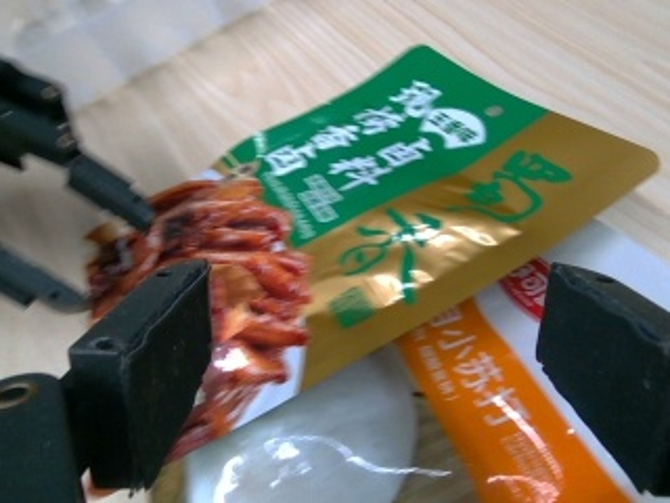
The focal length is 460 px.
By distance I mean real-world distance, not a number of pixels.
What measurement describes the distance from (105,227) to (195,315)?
0.196 meters

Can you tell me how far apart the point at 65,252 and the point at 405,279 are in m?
0.193

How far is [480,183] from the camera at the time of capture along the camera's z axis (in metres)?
0.194

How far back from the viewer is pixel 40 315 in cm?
23.3

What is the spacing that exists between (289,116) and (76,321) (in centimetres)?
16.2

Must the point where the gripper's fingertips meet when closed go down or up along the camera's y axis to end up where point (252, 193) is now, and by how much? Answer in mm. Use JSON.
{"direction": "up", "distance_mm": 35}

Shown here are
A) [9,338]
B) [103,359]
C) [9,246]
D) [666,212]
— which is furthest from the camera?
[9,246]

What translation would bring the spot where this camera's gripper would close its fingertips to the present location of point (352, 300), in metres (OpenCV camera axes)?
(-0.001, 0.012, 0.056)

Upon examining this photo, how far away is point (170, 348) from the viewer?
0.247 ft

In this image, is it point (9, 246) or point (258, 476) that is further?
point (9, 246)

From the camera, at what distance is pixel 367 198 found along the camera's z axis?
0.661 feet

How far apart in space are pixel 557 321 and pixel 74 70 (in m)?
0.298

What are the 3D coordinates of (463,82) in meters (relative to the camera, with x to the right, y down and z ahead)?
(0.070, -0.092, 0.248)

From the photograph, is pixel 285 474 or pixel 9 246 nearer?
pixel 285 474

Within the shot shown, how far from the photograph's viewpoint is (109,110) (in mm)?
299

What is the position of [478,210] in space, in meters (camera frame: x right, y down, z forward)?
(0.058, -0.016, 0.183)

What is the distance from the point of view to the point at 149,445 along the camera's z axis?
6.9 centimetres

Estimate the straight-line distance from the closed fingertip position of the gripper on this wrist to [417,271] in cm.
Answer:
6.3

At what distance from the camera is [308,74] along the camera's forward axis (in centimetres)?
28.7

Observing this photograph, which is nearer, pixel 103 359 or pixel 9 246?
pixel 103 359

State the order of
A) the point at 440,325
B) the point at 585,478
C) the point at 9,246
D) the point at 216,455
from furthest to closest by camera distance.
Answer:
the point at 9,246
the point at 440,325
the point at 216,455
the point at 585,478

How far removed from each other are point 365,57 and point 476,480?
24.4 cm

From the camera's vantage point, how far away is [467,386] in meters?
0.159

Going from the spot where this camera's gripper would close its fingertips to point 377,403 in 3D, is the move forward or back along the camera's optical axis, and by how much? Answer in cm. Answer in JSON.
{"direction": "forward", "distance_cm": 4.3}

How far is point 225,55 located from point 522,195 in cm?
22.4

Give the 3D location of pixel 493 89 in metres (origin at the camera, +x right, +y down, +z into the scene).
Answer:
(0.082, -0.084, 0.236)

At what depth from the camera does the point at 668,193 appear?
8.36 inches
